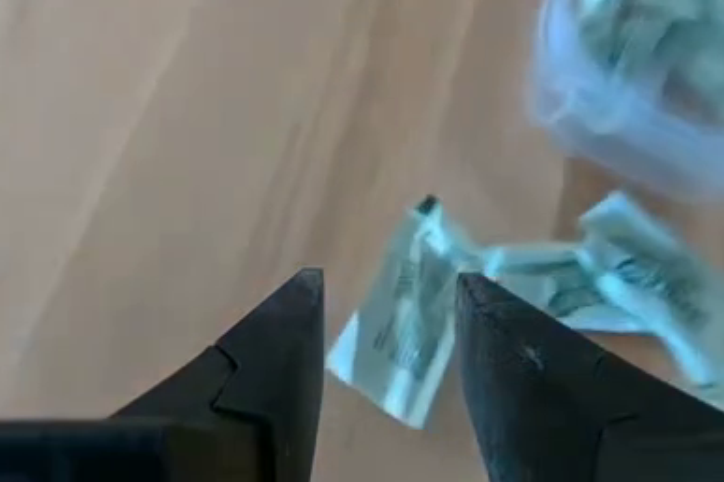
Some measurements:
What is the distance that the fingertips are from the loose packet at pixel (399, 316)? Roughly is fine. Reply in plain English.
Distance is 0.06 m.
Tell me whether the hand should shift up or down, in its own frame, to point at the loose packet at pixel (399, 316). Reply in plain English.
It's down in the gripper's frame.
